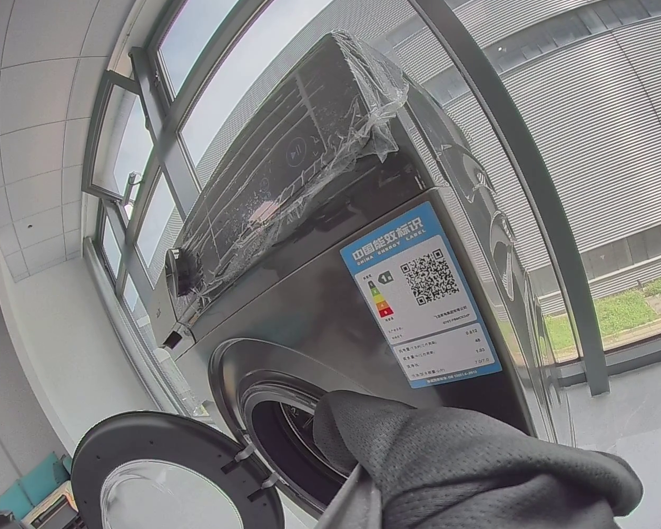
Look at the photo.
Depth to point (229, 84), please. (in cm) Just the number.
130.9

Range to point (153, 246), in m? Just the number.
2.283

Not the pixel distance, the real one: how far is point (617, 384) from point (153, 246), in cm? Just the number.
306.9

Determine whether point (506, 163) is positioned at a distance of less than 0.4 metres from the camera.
no

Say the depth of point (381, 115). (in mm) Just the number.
132

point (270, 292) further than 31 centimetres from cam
no

